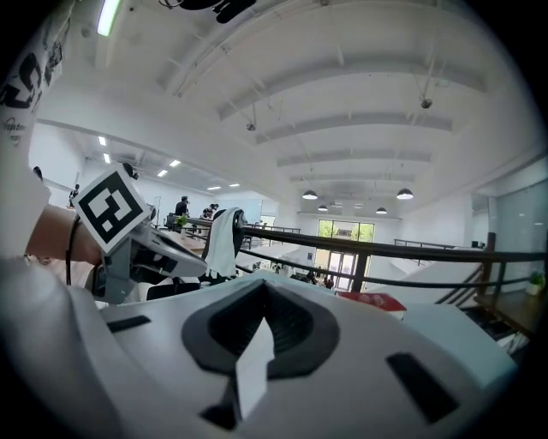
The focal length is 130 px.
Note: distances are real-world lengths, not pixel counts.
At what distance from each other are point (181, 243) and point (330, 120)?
3.862 metres

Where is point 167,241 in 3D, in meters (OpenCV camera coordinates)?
(-0.166, 0.039, 0.181)

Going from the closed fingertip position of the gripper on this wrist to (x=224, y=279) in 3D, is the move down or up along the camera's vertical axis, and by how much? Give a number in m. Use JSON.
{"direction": "down", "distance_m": 0.351}

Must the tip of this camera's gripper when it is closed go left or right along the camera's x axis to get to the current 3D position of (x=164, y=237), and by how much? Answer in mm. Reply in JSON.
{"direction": "left", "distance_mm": 164}

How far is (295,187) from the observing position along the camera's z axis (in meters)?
6.068

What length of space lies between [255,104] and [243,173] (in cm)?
200.6

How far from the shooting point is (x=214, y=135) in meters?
2.927

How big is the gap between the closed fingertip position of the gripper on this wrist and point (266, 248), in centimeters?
493.0

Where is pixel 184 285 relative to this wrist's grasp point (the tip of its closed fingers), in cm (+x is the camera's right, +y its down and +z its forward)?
(-69.0, 51.8, 79.7)

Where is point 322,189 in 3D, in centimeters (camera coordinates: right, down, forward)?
(251.0, -128.5, 562.5)

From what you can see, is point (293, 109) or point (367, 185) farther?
point (367, 185)

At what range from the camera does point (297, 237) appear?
917mm

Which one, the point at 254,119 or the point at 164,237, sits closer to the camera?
the point at 164,237

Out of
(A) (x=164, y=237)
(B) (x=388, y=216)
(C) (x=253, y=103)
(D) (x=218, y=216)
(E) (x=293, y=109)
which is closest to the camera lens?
(A) (x=164, y=237)

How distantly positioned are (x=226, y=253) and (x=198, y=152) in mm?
3014

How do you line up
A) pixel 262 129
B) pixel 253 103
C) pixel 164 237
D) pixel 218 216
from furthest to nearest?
pixel 262 129, pixel 253 103, pixel 218 216, pixel 164 237

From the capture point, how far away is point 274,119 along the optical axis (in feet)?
9.264

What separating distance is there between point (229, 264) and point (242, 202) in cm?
470.3

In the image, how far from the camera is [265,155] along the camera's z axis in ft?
14.398

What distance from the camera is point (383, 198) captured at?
4644 mm

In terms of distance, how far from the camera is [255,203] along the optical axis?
5325 millimetres

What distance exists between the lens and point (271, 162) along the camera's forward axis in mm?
4696

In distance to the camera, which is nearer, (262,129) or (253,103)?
(253,103)

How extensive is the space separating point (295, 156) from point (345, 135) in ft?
5.944

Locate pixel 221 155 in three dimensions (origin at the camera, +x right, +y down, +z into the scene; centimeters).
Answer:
(-126.4, -169.5, 322.3)

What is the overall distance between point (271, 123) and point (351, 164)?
301.5 cm

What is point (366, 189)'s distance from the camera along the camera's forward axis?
187.97 inches
